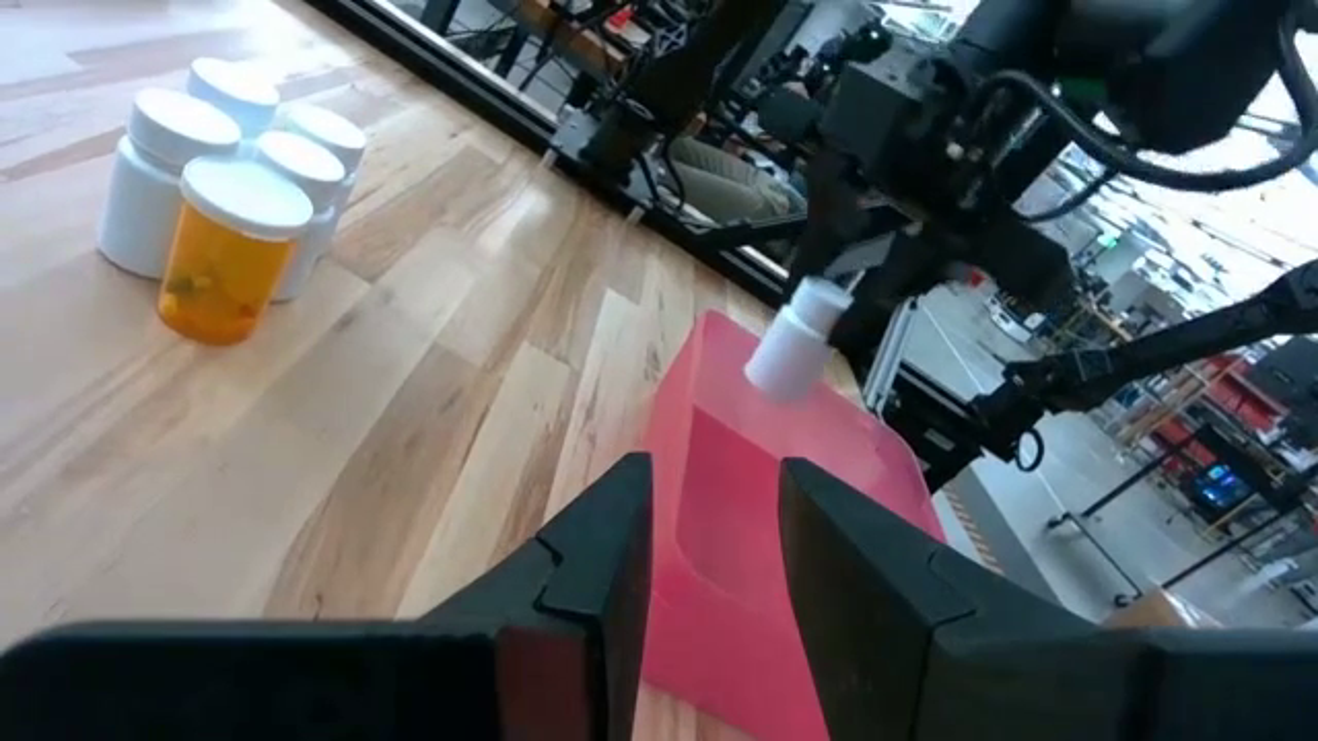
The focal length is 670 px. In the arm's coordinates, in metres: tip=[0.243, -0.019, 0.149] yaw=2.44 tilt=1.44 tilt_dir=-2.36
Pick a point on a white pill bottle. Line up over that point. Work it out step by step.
White pill bottle: pixel (789, 353)
Going straight down, the gripper lands: below the image
Gap right in the image ~ 0.114 m
Gap up in the image ~ 0.266 m
Image right, in the arm's axes = (cos(yaw), sin(yaw)) = (cos(2.44), sin(2.44)) = (-0.764, 0.645)
Image up, in the arm's axes = (-sin(yaw), cos(yaw)) = (-0.645, -0.764)
Move = gap right * image right + gap up * image up = 0.114 * (-0.764, 0.645) + 0.266 * (-0.645, -0.764) = (-0.259, -0.130) m
New position = tip + move = (0.243, -0.019) + (-0.259, -0.130) = (-0.016, -0.149) m
Length of the move = sqrt((-0.259)**2 + (-0.130)**2) = 0.290 m
Lined up before the move (within 0.02 m)? 0.290 >= 0.02, so no
